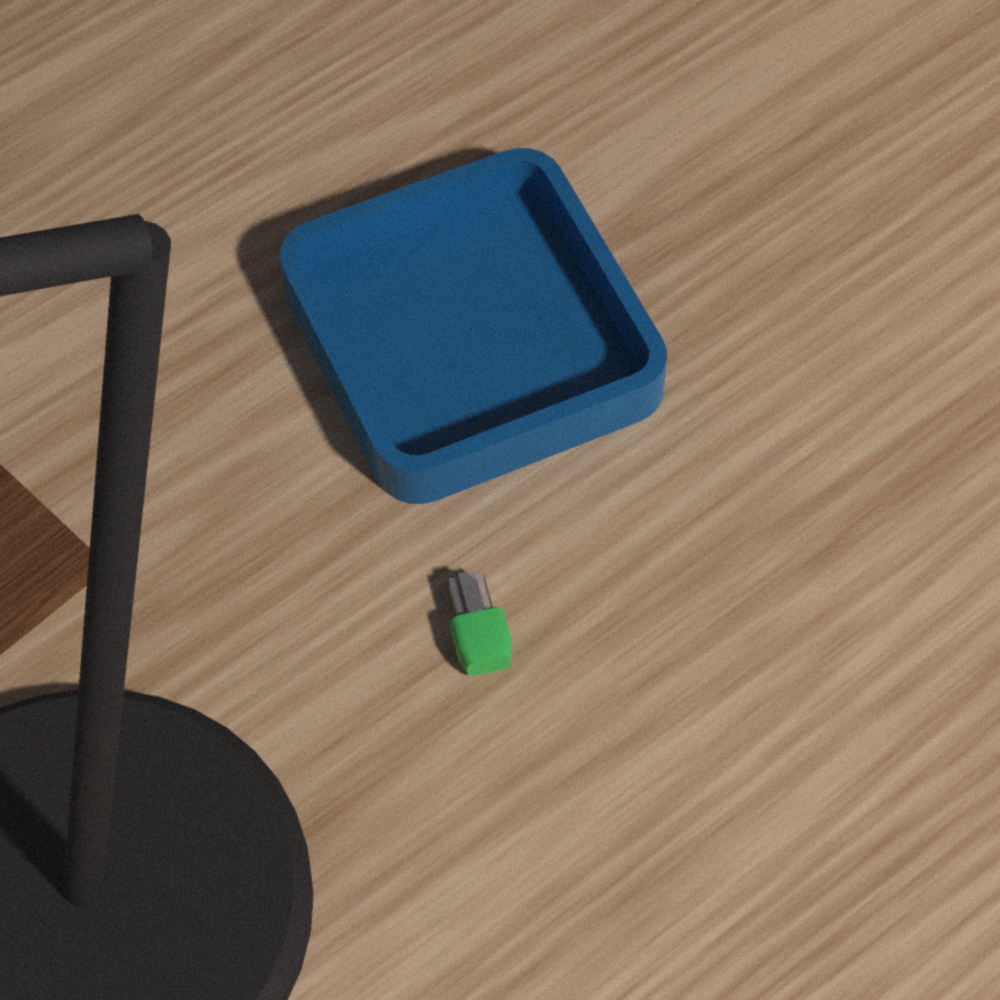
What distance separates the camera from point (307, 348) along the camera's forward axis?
0.881 m

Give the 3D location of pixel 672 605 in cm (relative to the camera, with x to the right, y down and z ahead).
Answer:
(5.6, 3.4, 82.7)

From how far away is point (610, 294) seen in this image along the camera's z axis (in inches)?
34.41

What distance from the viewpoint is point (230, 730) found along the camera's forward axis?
31.10 inches

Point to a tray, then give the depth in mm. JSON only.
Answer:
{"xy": [472, 324], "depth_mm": 882}

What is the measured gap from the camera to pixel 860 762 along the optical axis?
2.616 feet

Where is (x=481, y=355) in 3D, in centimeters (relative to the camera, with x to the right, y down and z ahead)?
(-0.6, -5.0, 87.6)

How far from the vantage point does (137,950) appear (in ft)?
2.451

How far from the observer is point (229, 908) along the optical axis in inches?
29.68

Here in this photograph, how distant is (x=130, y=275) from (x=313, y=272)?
1.221 feet

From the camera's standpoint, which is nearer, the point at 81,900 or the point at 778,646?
the point at 81,900

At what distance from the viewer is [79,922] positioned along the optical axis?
75.2cm

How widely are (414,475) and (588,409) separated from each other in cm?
6.3

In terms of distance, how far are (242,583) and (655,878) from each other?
16.9cm

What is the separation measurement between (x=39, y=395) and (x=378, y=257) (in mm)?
128

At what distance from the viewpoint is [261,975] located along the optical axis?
2.437ft

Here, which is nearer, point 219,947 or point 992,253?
point 219,947

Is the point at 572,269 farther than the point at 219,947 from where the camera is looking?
Yes
